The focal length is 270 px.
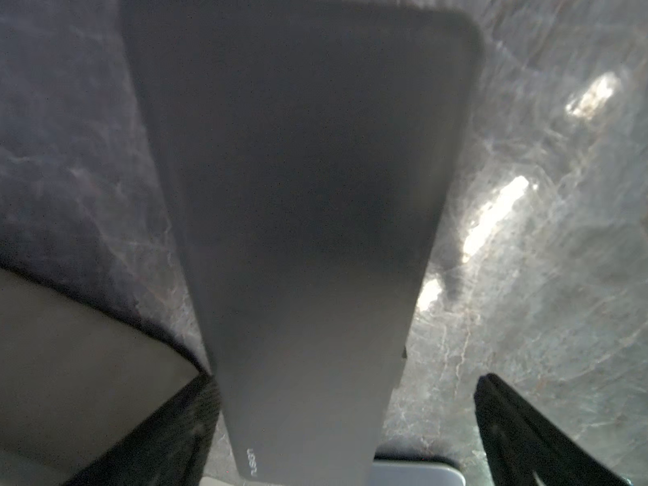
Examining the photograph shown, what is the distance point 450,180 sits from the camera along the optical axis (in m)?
0.080

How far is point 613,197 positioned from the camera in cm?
7.6

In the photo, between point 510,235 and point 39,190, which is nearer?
point 510,235

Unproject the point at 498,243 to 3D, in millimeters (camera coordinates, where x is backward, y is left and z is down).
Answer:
(-90, -60, 0)

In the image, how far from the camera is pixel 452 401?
0.446 feet

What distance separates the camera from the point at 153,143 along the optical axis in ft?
0.295

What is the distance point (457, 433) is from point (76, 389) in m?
0.175

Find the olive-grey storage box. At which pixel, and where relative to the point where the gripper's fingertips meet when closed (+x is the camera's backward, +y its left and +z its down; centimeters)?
[37,337], offset (-1.3, 11.2, -1.6)

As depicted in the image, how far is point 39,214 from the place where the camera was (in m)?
0.113

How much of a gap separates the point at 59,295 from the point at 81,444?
2.54 inches

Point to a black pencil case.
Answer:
(302, 189)

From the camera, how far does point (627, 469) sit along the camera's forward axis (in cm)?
14.5

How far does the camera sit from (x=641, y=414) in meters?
0.122

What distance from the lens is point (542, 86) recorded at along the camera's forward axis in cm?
6.6

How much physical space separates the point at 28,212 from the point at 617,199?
0.207 metres

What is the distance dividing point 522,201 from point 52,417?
160 mm

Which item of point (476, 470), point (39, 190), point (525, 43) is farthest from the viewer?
point (476, 470)

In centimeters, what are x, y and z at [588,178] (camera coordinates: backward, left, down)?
(-7.5, -7.9, -1.8)

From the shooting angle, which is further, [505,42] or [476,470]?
[476,470]
